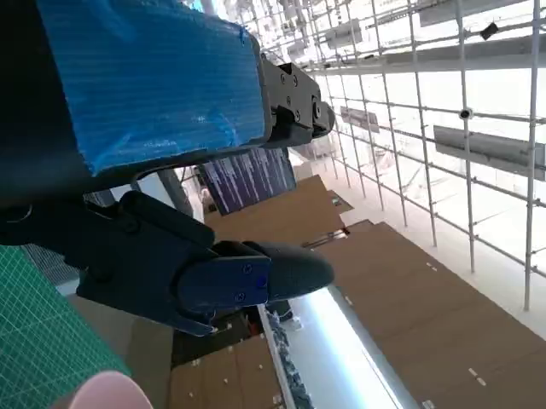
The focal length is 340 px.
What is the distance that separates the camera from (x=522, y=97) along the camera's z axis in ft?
8.843

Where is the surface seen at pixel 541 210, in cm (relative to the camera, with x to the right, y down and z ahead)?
(229.9, 2.9, 282.6)

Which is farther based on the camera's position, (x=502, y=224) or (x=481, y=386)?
(x=502, y=224)

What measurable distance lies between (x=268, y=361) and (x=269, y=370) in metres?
0.072

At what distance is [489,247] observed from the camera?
133.12 inches

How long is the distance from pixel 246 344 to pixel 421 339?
1208 millimetres

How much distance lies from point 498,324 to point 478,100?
2.057 m

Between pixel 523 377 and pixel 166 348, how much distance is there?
7.522 feet

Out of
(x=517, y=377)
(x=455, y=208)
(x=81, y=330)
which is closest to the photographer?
(x=81, y=330)

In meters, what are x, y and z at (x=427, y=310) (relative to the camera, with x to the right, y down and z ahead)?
(1.153, 0.770, 2.459)

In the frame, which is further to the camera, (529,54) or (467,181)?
(467,181)

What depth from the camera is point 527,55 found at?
2.530 metres

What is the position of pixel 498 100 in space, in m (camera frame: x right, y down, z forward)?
(1.996, -0.940, 2.915)

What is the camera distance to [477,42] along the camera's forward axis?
9.520ft

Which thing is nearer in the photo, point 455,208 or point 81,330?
point 81,330

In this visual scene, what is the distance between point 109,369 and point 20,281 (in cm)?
19.7

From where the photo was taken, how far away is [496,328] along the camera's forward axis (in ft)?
7.160

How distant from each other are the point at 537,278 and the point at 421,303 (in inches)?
49.49

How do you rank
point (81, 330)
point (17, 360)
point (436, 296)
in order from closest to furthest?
point (17, 360) < point (81, 330) < point (436, 296)

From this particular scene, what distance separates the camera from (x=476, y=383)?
1.902 meters

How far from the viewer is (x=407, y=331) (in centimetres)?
234.3

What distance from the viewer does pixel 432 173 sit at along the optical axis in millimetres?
4044

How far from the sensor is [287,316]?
287.7cm
